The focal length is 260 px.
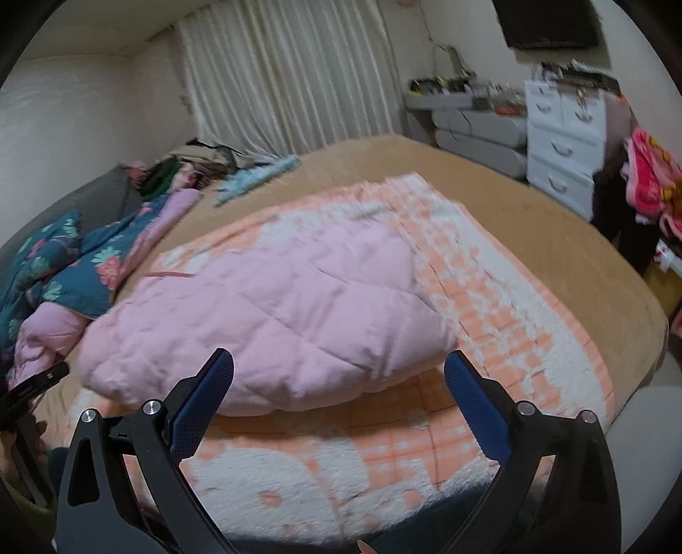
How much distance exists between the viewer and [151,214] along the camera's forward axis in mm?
1137

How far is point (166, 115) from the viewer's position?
212.7 centimetres

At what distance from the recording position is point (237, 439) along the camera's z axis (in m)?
0.250

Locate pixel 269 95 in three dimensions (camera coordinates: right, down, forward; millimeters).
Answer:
(-733, -1927, 2166)

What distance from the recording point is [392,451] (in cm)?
20.9

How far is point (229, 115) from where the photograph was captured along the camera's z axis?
2.230m

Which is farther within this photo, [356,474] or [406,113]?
[406,113]

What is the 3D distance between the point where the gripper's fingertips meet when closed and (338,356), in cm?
8.6

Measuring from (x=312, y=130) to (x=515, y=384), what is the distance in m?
2.907

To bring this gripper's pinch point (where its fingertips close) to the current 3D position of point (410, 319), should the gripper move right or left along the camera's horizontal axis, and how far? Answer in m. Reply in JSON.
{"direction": "right", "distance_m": 0.056}

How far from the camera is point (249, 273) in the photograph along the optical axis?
0.337m

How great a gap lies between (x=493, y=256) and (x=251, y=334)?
38.1 cm

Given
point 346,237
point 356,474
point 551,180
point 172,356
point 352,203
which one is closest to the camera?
point 356,474

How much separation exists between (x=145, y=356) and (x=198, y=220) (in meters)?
1.015

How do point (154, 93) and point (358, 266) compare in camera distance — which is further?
point (154, 93)

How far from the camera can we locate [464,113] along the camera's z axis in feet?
4.771

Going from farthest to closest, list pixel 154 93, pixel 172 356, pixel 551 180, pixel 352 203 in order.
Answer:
pixel 154 93 → pixel 551 180 → pixel 352 203 → pixel 172 356

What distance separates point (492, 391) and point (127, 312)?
21.52 inches

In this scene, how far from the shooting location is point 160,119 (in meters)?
2.136

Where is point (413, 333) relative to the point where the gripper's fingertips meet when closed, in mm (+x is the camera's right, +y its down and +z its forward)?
(58, 7, 72)

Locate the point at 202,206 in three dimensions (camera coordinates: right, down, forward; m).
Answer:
(-0.795, -0.426, 1.333)

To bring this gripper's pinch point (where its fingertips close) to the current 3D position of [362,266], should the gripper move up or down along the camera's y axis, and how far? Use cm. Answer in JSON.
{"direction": "up", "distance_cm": 5.1}

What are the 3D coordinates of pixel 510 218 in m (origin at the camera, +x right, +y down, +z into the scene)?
(0.357, -0.128, 0.450)

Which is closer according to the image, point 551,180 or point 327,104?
point 551,180

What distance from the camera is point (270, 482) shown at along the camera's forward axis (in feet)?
0.685

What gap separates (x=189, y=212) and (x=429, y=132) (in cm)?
260.4

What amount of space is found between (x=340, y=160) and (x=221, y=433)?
48.57 inches
